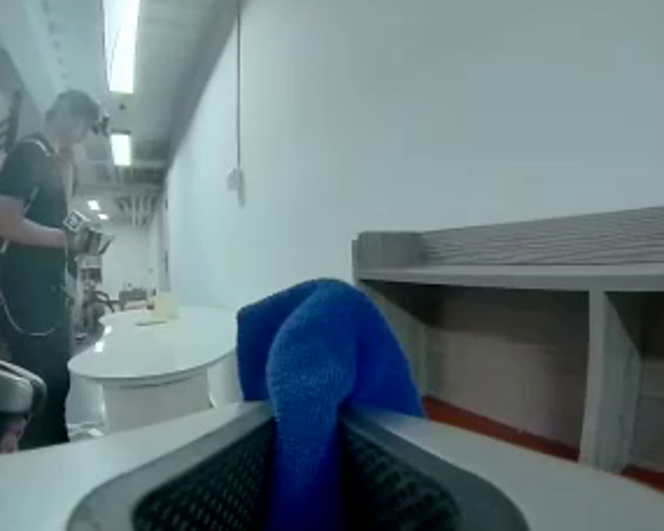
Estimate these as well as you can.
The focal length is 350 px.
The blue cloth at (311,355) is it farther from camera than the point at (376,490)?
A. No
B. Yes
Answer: B
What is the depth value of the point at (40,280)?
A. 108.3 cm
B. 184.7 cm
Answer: A
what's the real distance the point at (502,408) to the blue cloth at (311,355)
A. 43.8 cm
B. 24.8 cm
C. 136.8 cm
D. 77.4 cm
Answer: A
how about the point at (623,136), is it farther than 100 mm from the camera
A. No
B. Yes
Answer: B
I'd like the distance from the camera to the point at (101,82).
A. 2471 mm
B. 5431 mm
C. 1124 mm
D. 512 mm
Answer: A
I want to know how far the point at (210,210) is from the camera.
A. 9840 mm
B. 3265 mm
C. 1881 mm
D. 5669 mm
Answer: C
